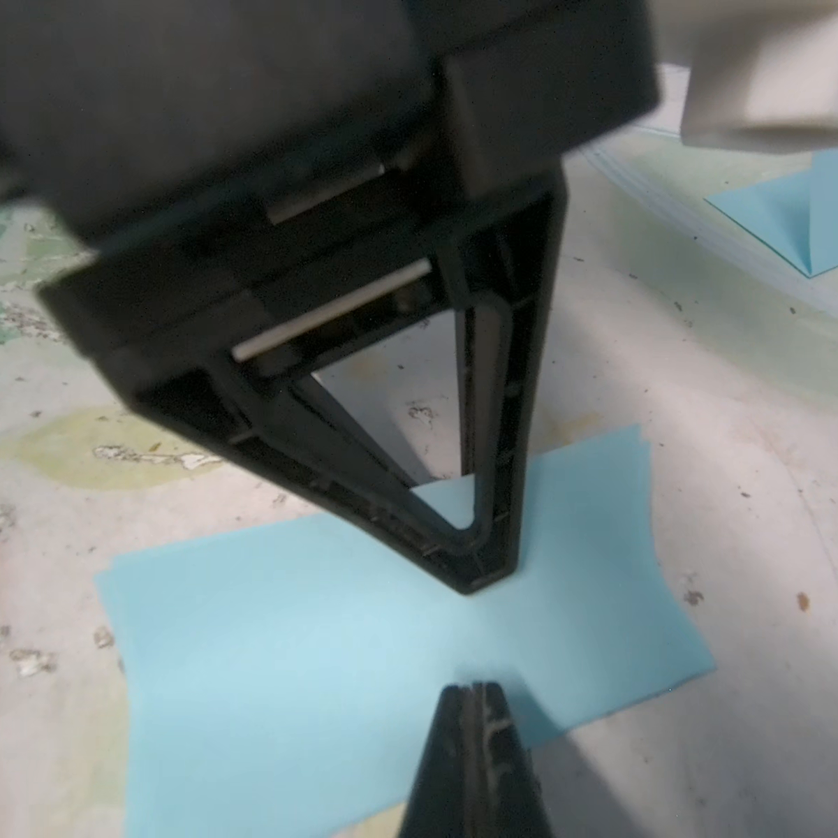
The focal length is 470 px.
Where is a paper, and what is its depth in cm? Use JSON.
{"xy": [292, 644], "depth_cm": 10.4}
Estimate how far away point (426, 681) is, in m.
0.10
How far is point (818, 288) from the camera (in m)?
0.20
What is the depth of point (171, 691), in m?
0.10
